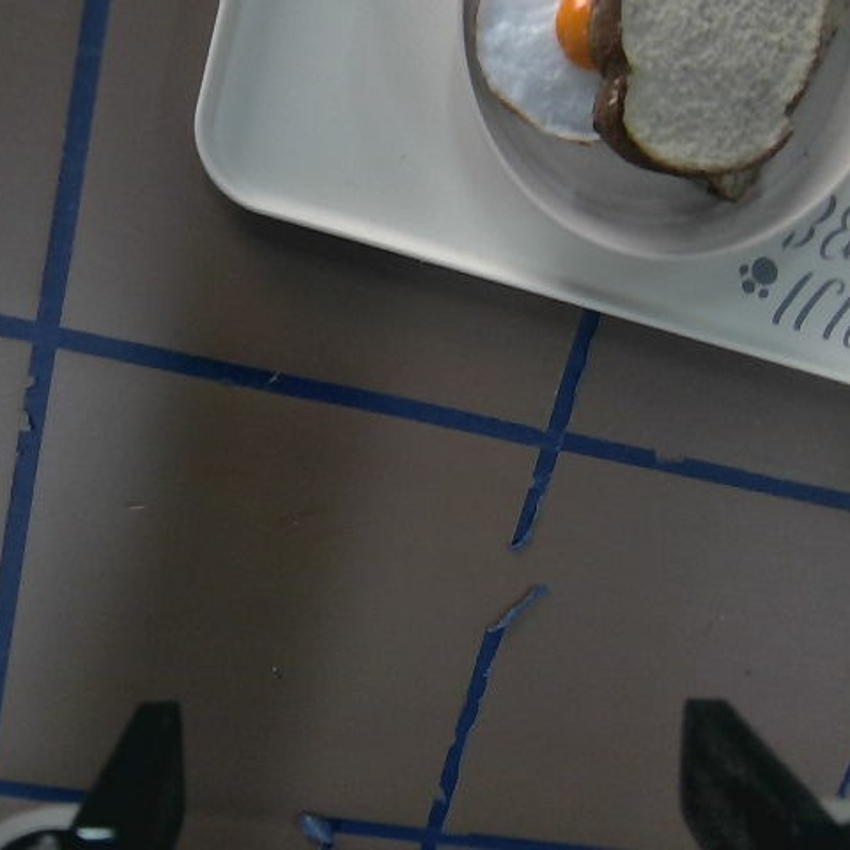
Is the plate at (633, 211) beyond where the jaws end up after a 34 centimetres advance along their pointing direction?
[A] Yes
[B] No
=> B
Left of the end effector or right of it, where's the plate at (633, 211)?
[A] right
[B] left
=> A
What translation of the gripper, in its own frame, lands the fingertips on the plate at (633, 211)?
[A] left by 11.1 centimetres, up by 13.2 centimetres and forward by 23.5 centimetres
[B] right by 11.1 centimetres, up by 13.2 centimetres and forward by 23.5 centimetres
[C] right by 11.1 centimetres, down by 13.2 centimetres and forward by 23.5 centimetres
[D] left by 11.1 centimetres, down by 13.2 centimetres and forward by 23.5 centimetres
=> B
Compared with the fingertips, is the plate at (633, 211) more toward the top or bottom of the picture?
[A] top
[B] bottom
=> A
